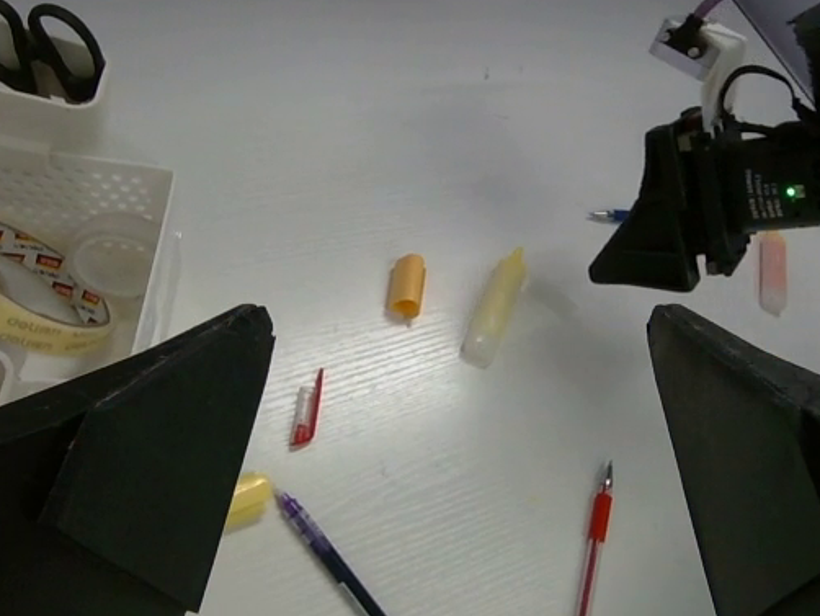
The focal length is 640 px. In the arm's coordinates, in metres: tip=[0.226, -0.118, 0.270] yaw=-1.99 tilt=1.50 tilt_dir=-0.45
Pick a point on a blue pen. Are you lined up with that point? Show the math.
Blue pen: pixel (291, 507)
Where the gripper would land if lowered straight down: (314, 530)
Offset right in the image ≈ -0.015 m
Offset up in the image ≈ 0.011 m
Image right, in the arm's axes = (cos(yaw), sin(yaw)) = (cos(-1.99), sin(-1.99)) = (-0.407, -0.913)
Image up, in the arm's axes = (-sin(yaw), cos(yaw)) = (0.913, -0.407)
Move = offset right × image right + offset up × image up = -0.015 × (-0.407, -0.913) + 0.011 × (0.913, -0.407) = (0.016, 0.009) m
Target = tip + move = (0.226, -0.118) + (0.016, 0.009) = (0.242, -0.109) m
Distance to move = √(0.016² + 0.009²) = 0.018 m
Lined up (within 0.02 m)? 0.018 < 0.02, so yes
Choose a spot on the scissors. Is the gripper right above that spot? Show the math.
Scissors: pixel (33, 48)
Where the gripper would land if lowered straight down: (314, 530)
Offset right in the image ≈ -0.175 m
Offset up in the image ≈ 0.178 m
Image right, in the arm's axes = (cos(yaw), sin(yaw)) = (cos(-1.99), sin(-1.99)) = (-0.407, -0.913)
Image up, in the arm's axes = (-sin(yaw), cos(yaw)) = (0.913, -0.407)
Move = offset right × image right + offset up × image up = -0.175 × (-0.407, -0.913) + 0.178 × (0.913, -0.407) = (0.234, 0.087) m
Target = tip + move = (0.226, -0.118) + (0.234, 0.087) = (0.460, -0.031) m
Distance to move = √(0.234² + 0.087²) = 0.250 m
Lined up (within 0.02 m)? 0.250 ≥ 0.02, so no
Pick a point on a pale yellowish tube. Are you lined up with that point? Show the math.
Pale yellowish tube: pixel (495, 309)
Where the gripper would land if lowered straight down: (314, 530)
Offset right in the image ≈ 0.107 m
Offset up in the image ≈ 0.156 m
Image right, in the arm's axes = (cos(yaw), sin(yaw)) = (cos(-1.99), sin(-1.99)) = (-0.407, -0.913)
Image up, in the arm's axes = (-sin(yaw), cos(yaw)) = (0.913, -0.407)
Move = offset right × image right + offset up × image up = 0.107 × (-0.407, -0.913) + 0.156 × (0.913, -0.407) = (0.099, -0.161) m
Target = tip + move = (0.226, -0.118) + (0.099, -0.161) = (0.325, -0.279) m
Distance to move = √(0.099² + (-0.161)²) = 0.189 m
Lined up (within 0.02 m)? 0.189 ≥ 0.02, so no
